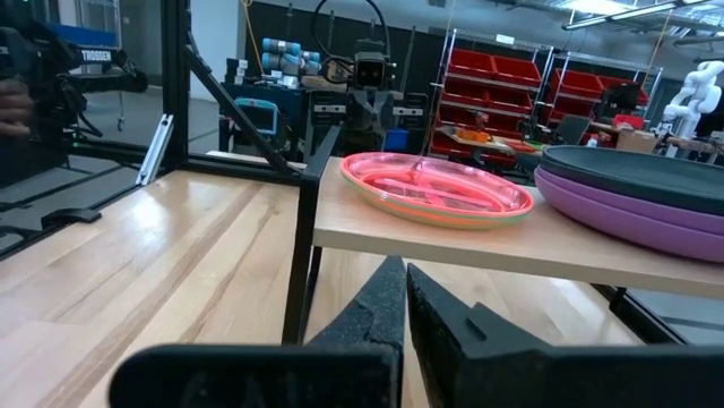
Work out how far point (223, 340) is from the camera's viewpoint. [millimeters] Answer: 325 millimeters
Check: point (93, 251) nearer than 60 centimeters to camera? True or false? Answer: True
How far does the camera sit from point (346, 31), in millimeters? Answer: 4112 millimeters
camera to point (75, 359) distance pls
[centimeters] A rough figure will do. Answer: 28 centimeters
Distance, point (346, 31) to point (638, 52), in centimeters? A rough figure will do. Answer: 330 centimeters
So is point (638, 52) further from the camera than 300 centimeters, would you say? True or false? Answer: True
